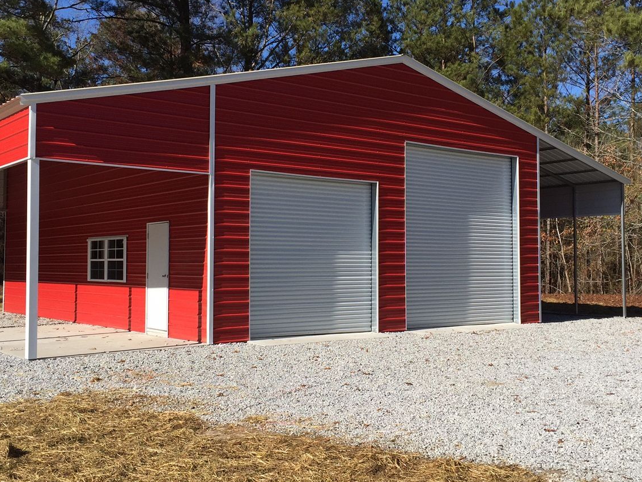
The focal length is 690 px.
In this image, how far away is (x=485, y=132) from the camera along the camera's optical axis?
12689mm

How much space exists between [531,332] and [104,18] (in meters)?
17.5

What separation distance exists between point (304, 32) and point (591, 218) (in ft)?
35.4

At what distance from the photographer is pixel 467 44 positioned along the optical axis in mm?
24619

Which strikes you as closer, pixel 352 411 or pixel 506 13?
pixel 352 411

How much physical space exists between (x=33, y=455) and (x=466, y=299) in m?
9.19

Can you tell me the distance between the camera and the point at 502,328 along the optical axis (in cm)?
1237

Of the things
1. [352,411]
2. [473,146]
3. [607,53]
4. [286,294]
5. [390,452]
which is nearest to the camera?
[390,452]

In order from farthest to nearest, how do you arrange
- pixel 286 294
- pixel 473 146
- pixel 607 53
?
pixel 607 53
pixel 473 146
pixel 286 294

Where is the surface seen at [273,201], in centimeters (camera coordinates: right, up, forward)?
(-71, 59, 1027)

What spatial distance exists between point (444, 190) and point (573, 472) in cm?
835

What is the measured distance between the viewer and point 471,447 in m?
4.80

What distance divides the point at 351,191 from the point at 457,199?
7.72ft

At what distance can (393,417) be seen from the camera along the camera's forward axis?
5675 millimetres

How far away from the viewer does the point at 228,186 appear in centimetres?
974

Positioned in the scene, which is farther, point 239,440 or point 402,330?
point 402,330

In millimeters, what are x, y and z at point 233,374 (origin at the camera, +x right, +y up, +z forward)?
(-958, -1456, 7530)

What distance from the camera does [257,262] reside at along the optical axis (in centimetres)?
1004

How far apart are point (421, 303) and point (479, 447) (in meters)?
7.15

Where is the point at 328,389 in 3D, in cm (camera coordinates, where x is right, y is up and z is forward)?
(8, -146, 678)

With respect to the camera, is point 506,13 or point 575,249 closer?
point 575,249

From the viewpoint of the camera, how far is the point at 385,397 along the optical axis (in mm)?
6464

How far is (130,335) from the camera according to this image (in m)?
11.3
